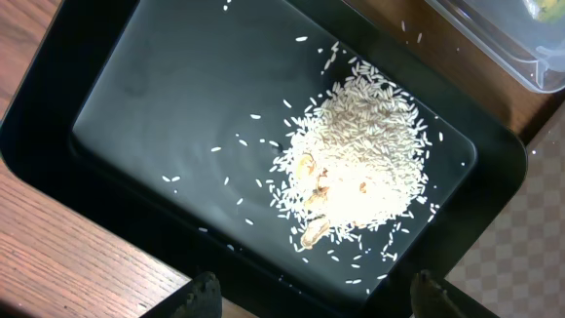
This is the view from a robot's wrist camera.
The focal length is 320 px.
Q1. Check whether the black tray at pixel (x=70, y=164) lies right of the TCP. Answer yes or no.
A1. No.

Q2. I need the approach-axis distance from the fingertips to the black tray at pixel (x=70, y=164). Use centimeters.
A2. Around 12.5 cm to go.

